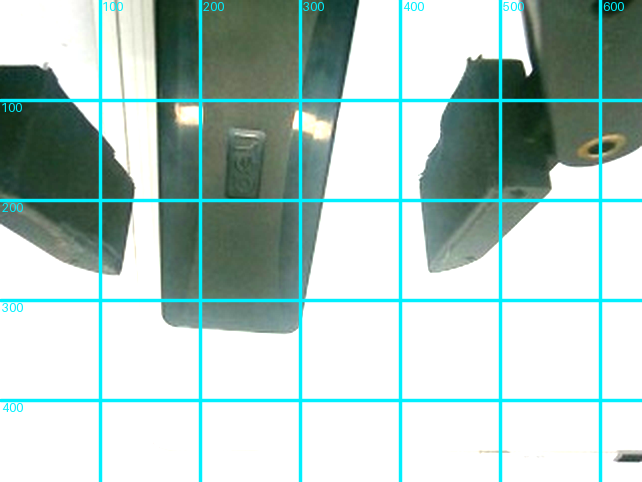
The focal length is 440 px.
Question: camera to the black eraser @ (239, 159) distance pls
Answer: Around 13.1 centimeters

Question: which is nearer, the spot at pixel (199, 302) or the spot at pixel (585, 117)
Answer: The spot at pixel (585, 117)

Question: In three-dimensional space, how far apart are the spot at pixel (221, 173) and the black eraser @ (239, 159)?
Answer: Around 0.7 centimeters

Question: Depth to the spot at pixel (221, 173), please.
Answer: Around 13.3 centimeters

